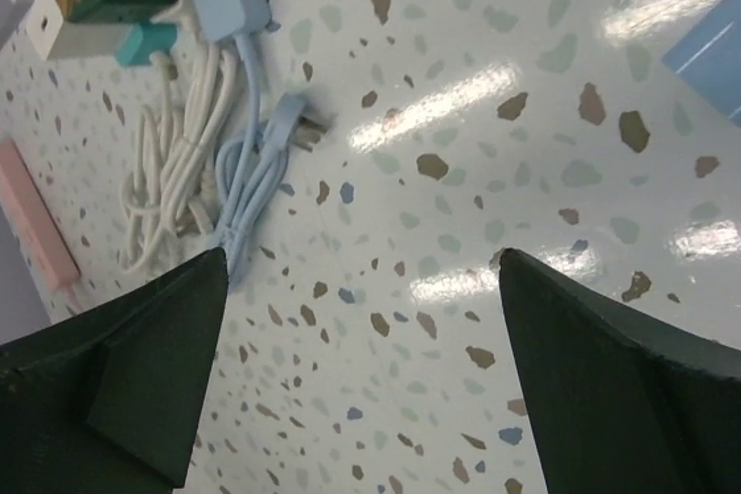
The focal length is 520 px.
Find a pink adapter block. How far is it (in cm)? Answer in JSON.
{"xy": [11, 180], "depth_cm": 64.1}
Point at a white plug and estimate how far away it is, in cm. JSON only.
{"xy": [56, 37], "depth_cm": 36.2}
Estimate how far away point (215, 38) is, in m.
0.353
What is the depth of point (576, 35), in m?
0.250
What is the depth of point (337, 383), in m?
0.423
